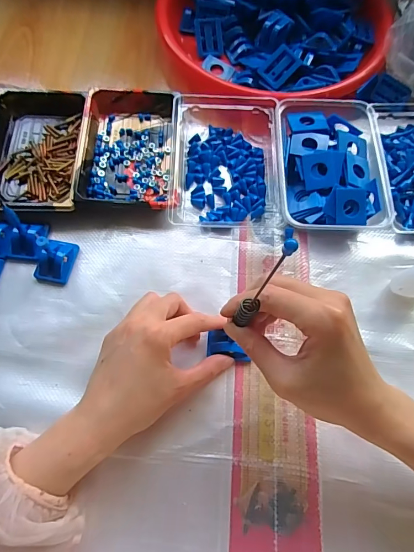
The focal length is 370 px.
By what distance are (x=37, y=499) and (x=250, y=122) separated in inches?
17.32

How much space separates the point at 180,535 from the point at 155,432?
3.22 inches

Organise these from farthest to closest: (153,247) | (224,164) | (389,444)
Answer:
1. (224,164)
2. (153,247)
3. (389,444)

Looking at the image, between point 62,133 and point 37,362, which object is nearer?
point 37,362

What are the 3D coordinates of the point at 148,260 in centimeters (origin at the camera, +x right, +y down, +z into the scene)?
(-6.0, -1.6, 39.1)

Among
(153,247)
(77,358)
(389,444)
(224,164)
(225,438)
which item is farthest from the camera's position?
(224,164)

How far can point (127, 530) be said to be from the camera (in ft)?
0.958

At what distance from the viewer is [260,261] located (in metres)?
0.391

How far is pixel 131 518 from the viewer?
0.296 meters

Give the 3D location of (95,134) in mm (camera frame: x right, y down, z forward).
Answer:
(-130, -164, 449)

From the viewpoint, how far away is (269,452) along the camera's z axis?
1.038 feet

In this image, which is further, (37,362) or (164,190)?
(164,190)

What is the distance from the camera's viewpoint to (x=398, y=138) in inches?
17.45

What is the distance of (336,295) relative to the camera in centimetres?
25.0

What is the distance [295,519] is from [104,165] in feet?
1.310

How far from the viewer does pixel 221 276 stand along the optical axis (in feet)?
1.267

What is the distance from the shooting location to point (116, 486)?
0.303m

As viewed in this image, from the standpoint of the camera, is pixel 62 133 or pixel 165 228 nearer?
pixel 165 228

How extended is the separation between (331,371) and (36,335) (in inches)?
10.78

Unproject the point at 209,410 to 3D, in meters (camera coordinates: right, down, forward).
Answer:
(0.003, 0.122, 0.331)

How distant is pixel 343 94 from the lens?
44.8 cm

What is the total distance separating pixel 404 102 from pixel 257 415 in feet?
1.391

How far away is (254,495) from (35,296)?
0.906 ft
